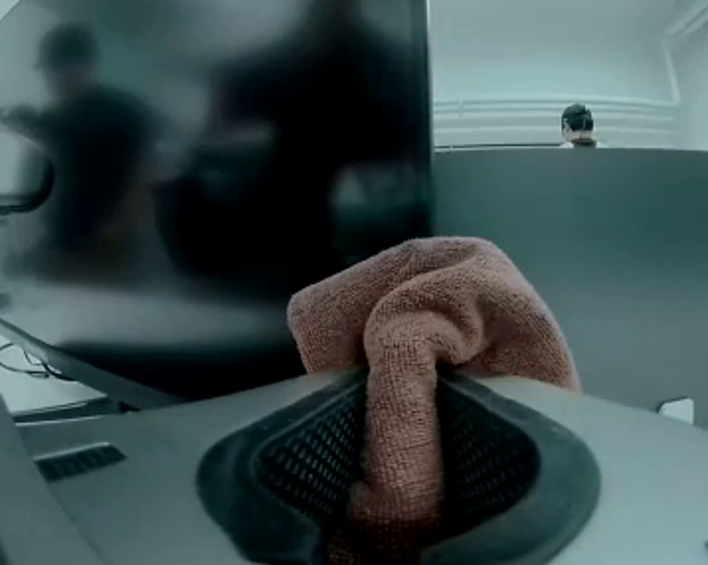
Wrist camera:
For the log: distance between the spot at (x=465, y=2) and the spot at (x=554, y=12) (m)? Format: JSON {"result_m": 0.98}
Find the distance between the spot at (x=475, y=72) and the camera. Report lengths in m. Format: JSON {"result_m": 2.31}
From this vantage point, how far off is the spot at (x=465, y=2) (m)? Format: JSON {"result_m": 1.98}
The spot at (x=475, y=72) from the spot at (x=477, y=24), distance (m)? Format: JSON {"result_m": 0.57}
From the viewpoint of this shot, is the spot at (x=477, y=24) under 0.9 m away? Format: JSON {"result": false}
